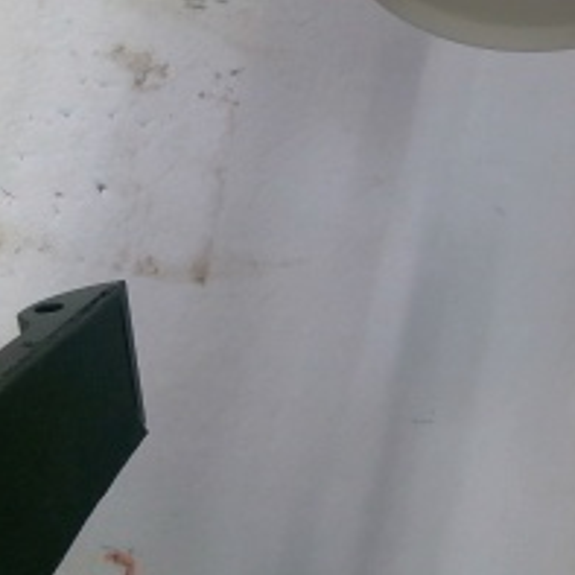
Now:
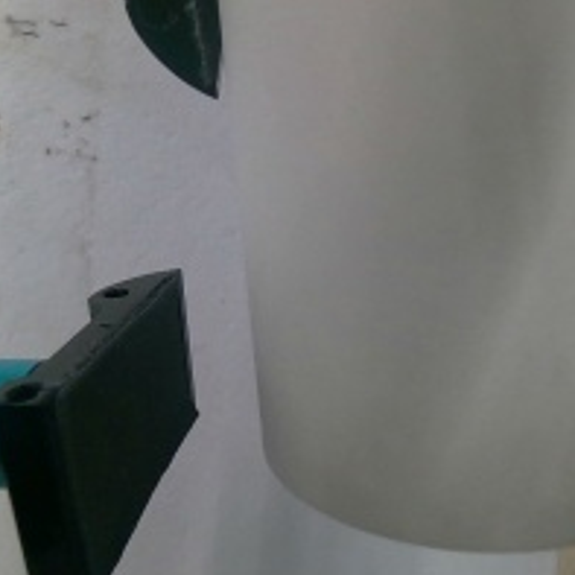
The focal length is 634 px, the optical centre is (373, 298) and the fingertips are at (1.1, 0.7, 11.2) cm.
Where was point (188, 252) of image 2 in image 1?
[302, 182]
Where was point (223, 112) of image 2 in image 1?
[342, 77]
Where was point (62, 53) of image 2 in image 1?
[221, 23]
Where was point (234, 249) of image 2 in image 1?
[341, 184]
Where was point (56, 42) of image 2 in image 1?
[218, 14]
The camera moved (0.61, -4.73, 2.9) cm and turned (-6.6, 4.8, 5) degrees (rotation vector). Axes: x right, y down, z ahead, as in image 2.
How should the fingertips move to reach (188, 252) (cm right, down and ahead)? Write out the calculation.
Same point in image 1: (302, 182)
Lens distortion: small
Corrected for the turn = (302, 182) rotated by (6.6, -4.8, -5) degrees = (231, 112)
Parallax in y = 112 − 252 = -140 px
Pixels from centre = 112 − 298 = -186 px
Depth = (focal length × move down − pixels from centre × move ahead) ÷ parallax = (634 × (-4.73) − (-186) × 2.9) ÷ (-140) = (-2998.82 − (-539.4)) ÷ (-140) = -2459.42 ÷ (-140) = 17.6 cm
Right of the camera = (x − centre x) × depth ÷ focal length = (188 − 373) × 17.6 ÷ 634 = -5.1 cm
Down from the camera = (y − centre y) × depth ÷ focal length = (252 − 298) × 17.6 ÷ 634 = -1.3 cm
Offset = (right, down, depth) − fingertips = (-5.1, -1.3, 17.6) − (1.1, 0.7, 11.2) = (-6.2, -2.0, 6.4) cm
Between the fingers? no
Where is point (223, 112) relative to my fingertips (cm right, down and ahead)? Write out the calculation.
Same point in image 1: (342, 77)
Lens distortion: small
Corrected for the turn = (342, 77) rotated by (6.6, -4.8, -5) degrees = (262, -5)
Parallax in y = -5 − 112 = -117 px
Pixels from centre = -5 − 298 = -303 px
Depth = (focal length × move down − pixels from centre × move ahead) ÷ parallax = (634 × (-4.73) − (-303) × 2.9) ÷ (-117) = (-2998.82 − (-878.7)) ÷ (-117) = -2120.12 ÷ (-117) = 18.1 cm
Right of the camera = (x − centre x) × depth ÷ focal length = (223 − 373) × 18.1 ÷ 634 = -4.3 cm
Down from the camera = (y − centre y) × depth ÷ focal length = (112 − 298) × 18.1 ÷ 634 = -5.3 cm
Offset = (right, down, depth) − fingertips = (-4.3, -5.3, 18.1) − (1.1, 0.7, 11.2) = (-5.4, -6.0, 6.9) cm
Between the fingers? no
